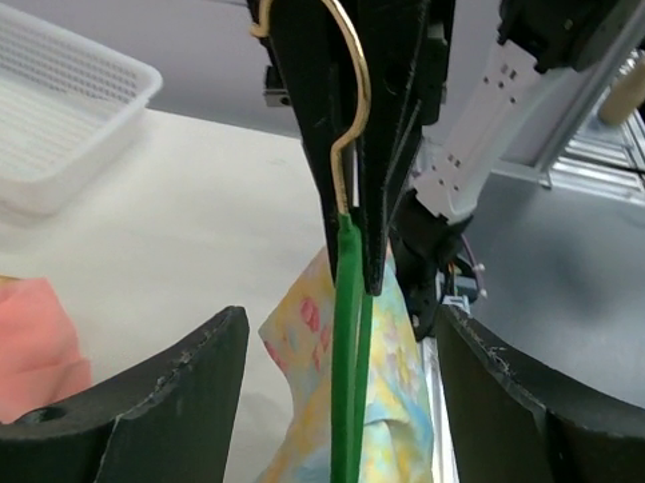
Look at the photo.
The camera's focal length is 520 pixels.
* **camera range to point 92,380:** 56.0cm.
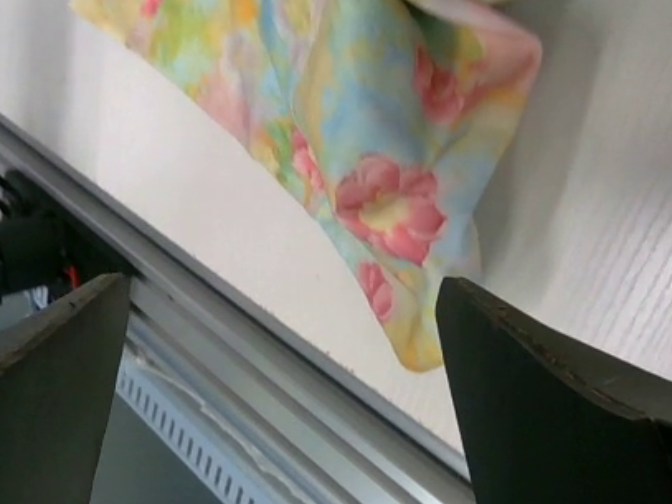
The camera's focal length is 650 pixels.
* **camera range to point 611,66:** 26.1cm.
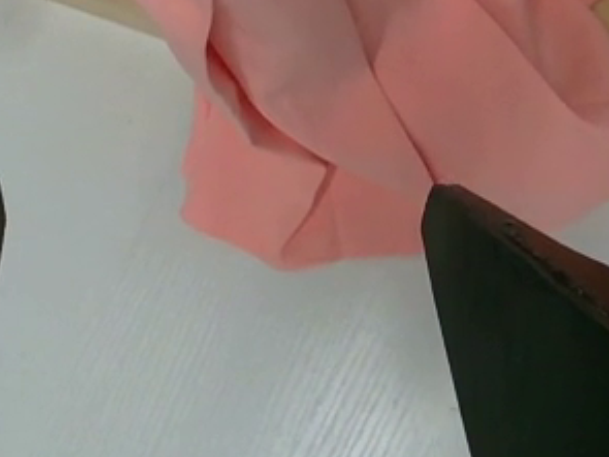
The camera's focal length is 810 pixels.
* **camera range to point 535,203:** 41.1cm.
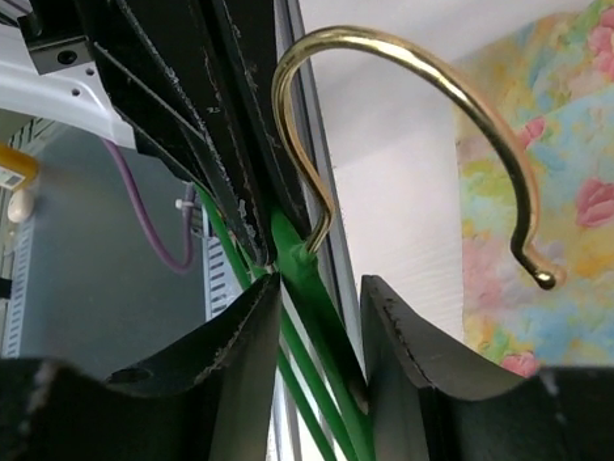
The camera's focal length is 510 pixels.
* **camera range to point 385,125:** 43.6cm.
